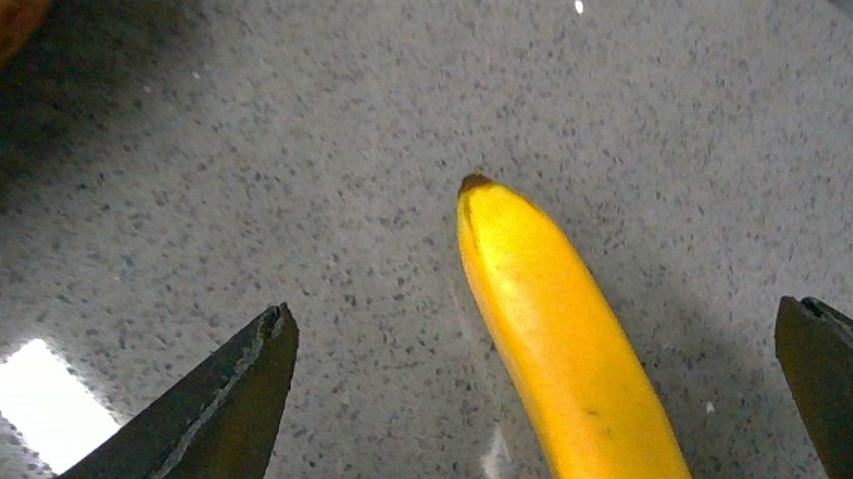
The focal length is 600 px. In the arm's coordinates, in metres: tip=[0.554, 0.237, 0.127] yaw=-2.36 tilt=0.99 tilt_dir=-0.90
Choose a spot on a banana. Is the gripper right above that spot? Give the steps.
Banana: pixel (567, 357)
Going straight down, the gripper lands at: (445, 386)
Gap right in the image ≈ 0.028 m
Gap up in the image ≈ 0.004 m
Image right, in the arm's axes = (cos(yaw), sin(yaw)) = (cos(-2.36), sin(-2.36)) = (-0.710, -0.704)
Image up, in the arm's axes = (-sin(yaw), cos(yaw)) = (0.704, -0.710)
Move = gap right × image right + gap up × image up = 0.028 × (-0.710, -0.704) + 0.004 × (0.704, -0.710) = (-0.017, -0.023) m
Target = tip + move = (0.554, 0.237) + (-0.017, -0.023) = (0.537, 0.214) m
Length of the move = √((-0.017)² + (-0.023)²) = 0.029 m
Lined up (within 0.02 m)? 0.029 ≥ 0.02, so no
